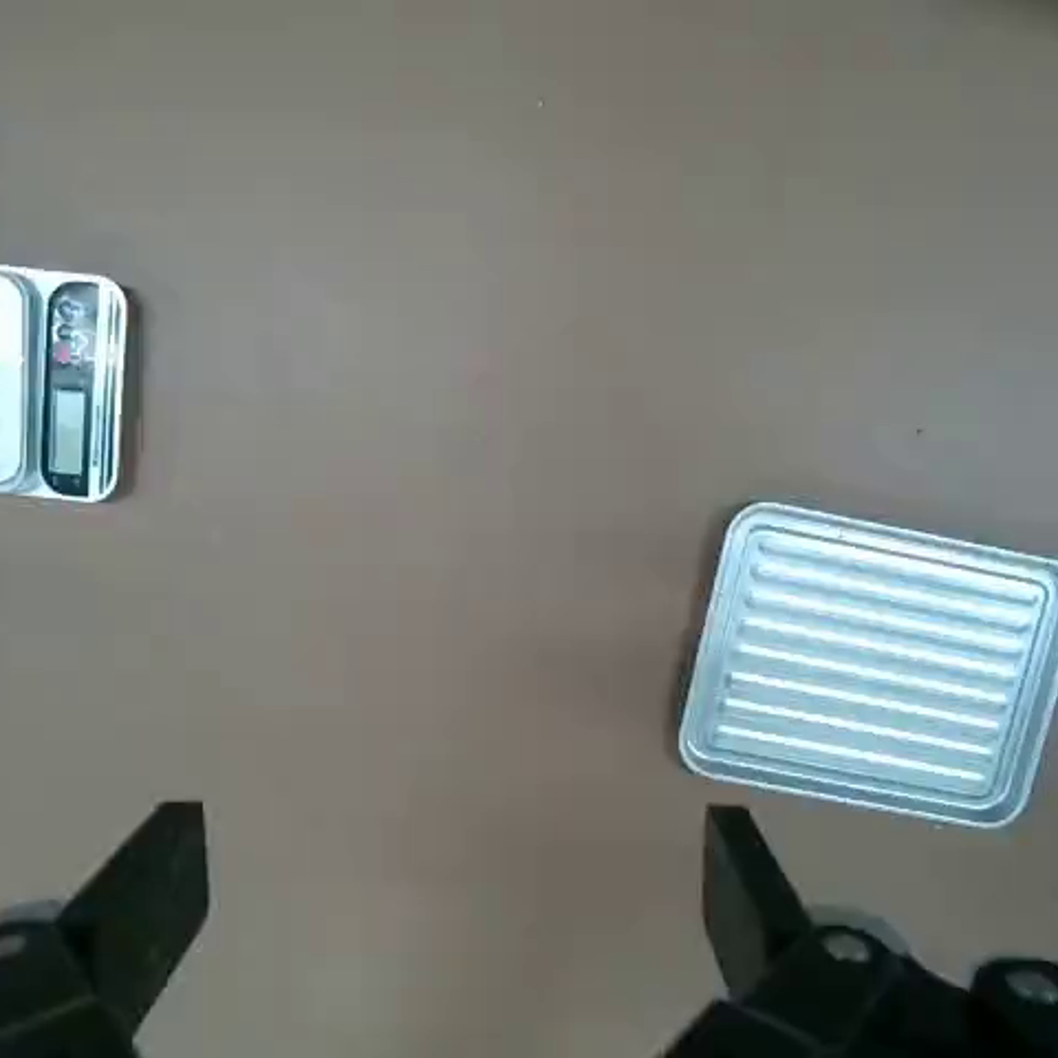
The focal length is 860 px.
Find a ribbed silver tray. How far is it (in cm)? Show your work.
Pixel: (882, 666)
Edge pixels: (705, 632), (1054, 705)
Span in pixels = sqrt((1054 - 705)^2 + (705 - 632)^2) = 357 px
True span: about 25.6 cm
Distance from the camera = focal length * true span / span in pixels = 860 * 25.6 / 357 = 61.7 cm
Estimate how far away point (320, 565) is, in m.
0.597
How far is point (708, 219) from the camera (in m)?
0.570
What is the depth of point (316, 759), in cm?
61.5
